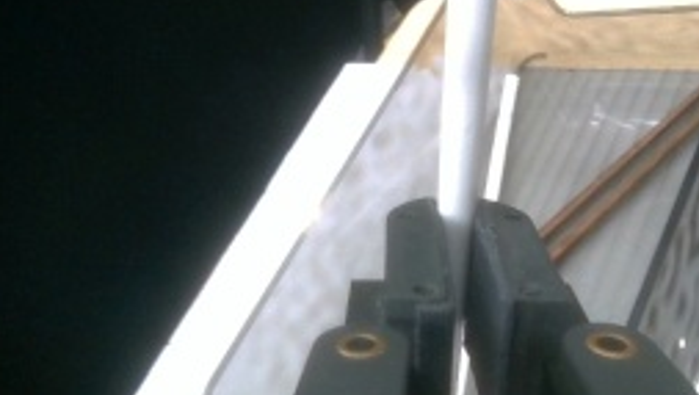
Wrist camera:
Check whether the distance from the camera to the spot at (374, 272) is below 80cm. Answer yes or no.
Yes
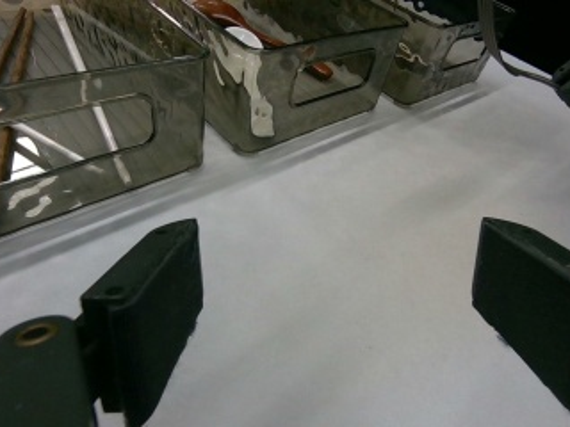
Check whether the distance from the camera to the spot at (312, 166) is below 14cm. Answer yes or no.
No
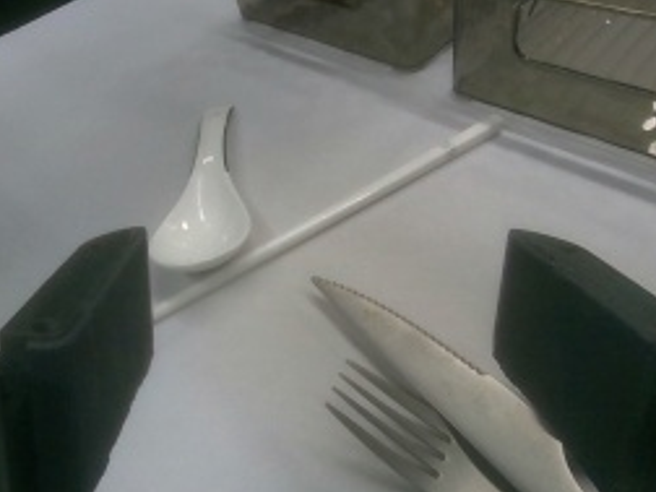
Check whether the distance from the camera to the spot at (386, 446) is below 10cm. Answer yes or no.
No
